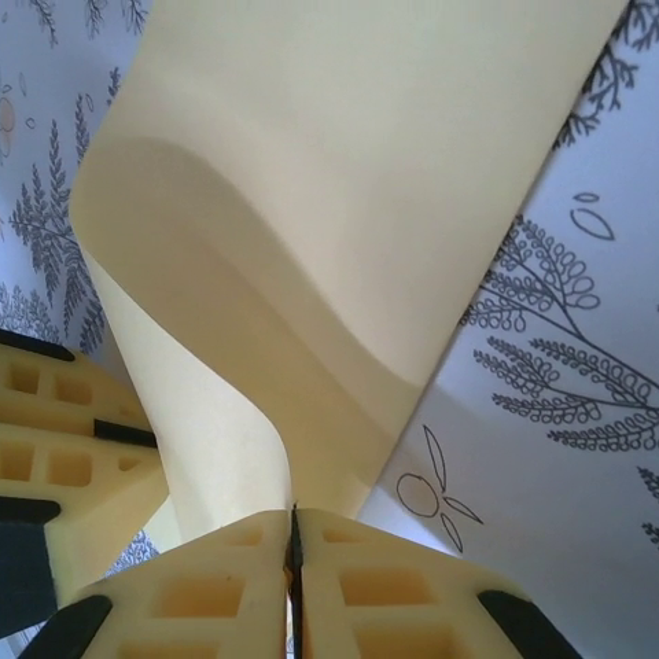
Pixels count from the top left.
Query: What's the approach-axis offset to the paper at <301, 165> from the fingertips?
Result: Approx. 33 mm.
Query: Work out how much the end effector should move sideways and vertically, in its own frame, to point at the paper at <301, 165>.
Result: Right 2 mm, up 57 mm.
